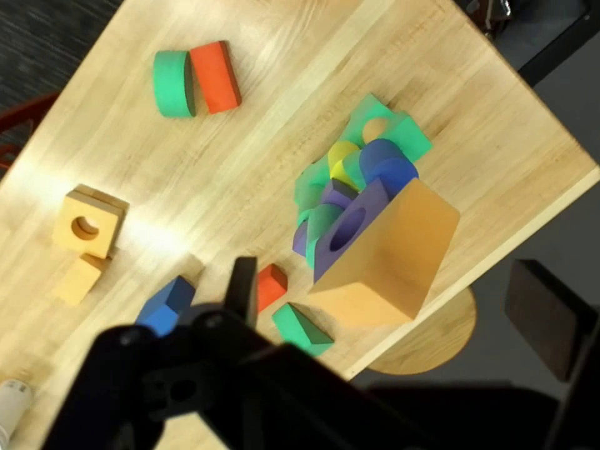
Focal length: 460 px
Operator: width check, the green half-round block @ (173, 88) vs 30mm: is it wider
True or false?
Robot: true
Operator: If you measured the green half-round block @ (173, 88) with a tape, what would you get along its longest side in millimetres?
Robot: Around 75mm, longest side.
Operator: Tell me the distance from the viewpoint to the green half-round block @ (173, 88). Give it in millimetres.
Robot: The depth is 533mm.
